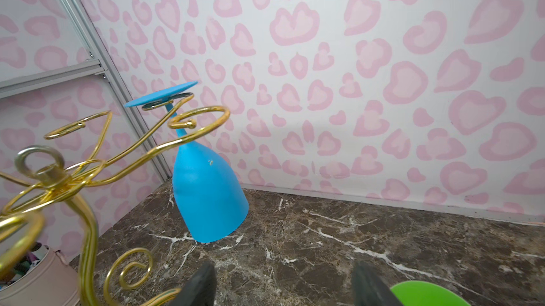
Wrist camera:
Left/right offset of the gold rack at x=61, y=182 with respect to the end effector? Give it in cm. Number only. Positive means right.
-15

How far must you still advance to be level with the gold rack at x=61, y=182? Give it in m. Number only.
0.06

